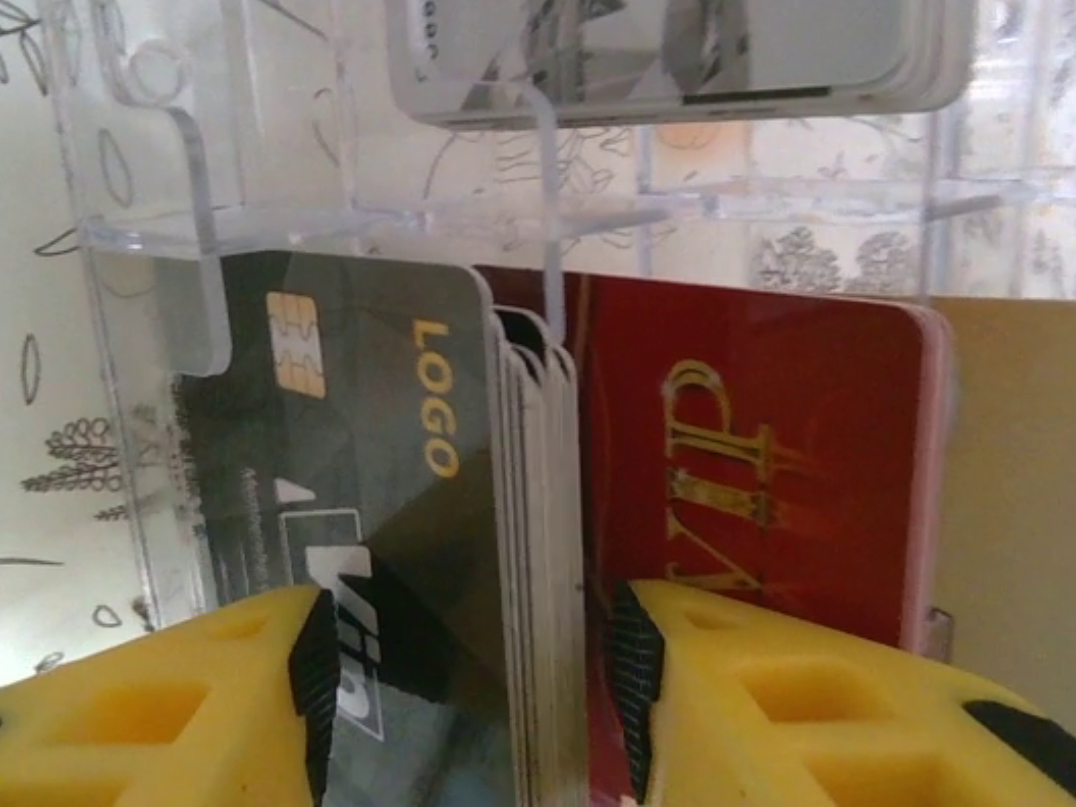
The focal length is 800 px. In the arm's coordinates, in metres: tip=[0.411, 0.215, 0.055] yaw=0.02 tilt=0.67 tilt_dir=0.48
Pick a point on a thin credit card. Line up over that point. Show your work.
Thin credit card: pixel (341, 439)
Going straight down, the gripper lands at: (476, 620)
Error right in the picture ≈ -0.015 m
Error up in the picture ≈ 0.024 m
Picture right, in the arm's axes = (cos(yaw), sin(yaw)) = (cos(0.02), sin(0.02)) = (1.000, 0.020)
Picture up, in the arm's axes = (-sin(yaw), cos(yaw)) = (-0.020, 1.000)
Move = error right × picture right + error up × picture up = -0.015 × (1.000, 0.020) + 0.024 × (-0.020, 1.000) = (-0.015, 0.024) m
New position = tip + move = (0.411, 0.215) + (-0.015, 0.024) = (0.396, 0.239) m
Length of the move = √((-0.015)² + 0.024²) = 0.028 m
Lined up before moving (within 0.02 m)? 0.028 ≥ 0.02, so no
